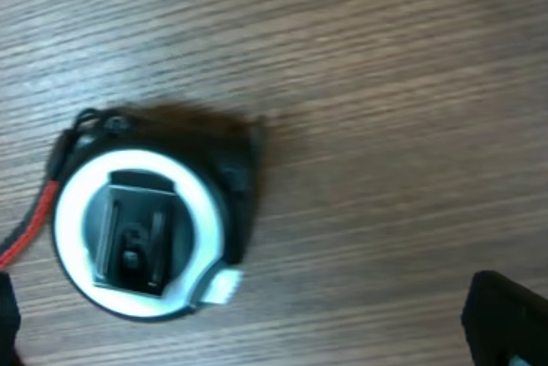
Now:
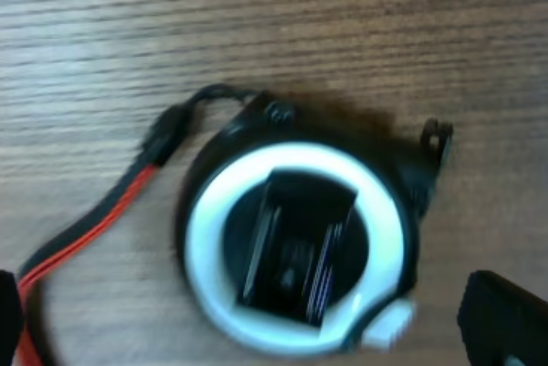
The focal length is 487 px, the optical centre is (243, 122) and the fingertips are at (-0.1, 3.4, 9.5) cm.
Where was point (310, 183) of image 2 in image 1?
[140, 180]
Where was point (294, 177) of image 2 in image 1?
[127, 176]
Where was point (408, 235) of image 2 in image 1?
[226, 213]
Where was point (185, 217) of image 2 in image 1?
[53, 219]
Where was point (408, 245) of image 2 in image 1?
[227, 221]
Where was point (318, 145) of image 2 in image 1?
[142, 148]
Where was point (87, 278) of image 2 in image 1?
[26, 281]
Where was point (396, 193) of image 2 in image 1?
[210, 180]
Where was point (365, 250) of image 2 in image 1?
[191, 229]
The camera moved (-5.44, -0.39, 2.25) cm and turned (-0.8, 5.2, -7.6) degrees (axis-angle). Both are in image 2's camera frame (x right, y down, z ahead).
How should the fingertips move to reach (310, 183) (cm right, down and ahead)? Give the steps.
Same point in image 1: (140, 180)
Lens distortion: small
With the camera's turn undone = (140, 180) rotated by (0.8, -5.2, 7.6) degrees = (87, 157)
Parallax in x = 87 - 310 = -223 px
Pixels from centre = 87 - 243 = -156 px
Depth = (focal length * move right - pixels from centre * move ahead) / parallax = (487 * (-5.44) - (-156) * 2.25) / (-223) = (-2649.28 - (-351)) / (-223) = -2298.28 / (-223) = 10.3 cm
Right of the camera = (x - centre x) * depth / focal length = (310 - 243) * 10.3 / 487 = 1.4 cm
Down from the camera = (y - centre y) * depth / focal length = (183 - 122) * 10.3 / 487 = 1.3 cm
From the fingertips = (right, down, depth) - fingertips = (1.4, 1.3, 10.3) - (-0.1, 3.4, 9.5) = (1.5, -2.1, 0.8) cm
Is that point where the fingertips would close? no
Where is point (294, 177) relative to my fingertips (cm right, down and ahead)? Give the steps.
Same point in image 1: (127, 176)
Lens distortion: small
With the camera's turn undone = (127, 176) rotated by (0.8, -5.2, 7.6) degrees = (74, 151)
Parallax in x = 74 - 294 = -220 px
Pixels from centre = 74 - 243 = -169 px
Depth = (focal length * move right - pixels from centre * move ahead) / parallax = (487 * (-5.44) - (-169) * 2.25) / (-220) = (-2649.28 - (-380.25)) / (-220) = -2269.03 / (-220) = 10.3 cm
Right of the camera = (x - centre x) * depth / focal length = (294 - 243) * 10.3 / 487 = 1.1 cm
Down from the camera = (y - centre y) * depth / focal length = (177 - 122) * 10.3 / 487 = 1.2 cm
From the fingertips = (right, down, depth) - fingertips = (1.1, 1.2, 10.3) - (-0.1, 3.4, 9.5) = (1.2, -2.2, 0.8) cm
Is that point where the fingertips would close? no
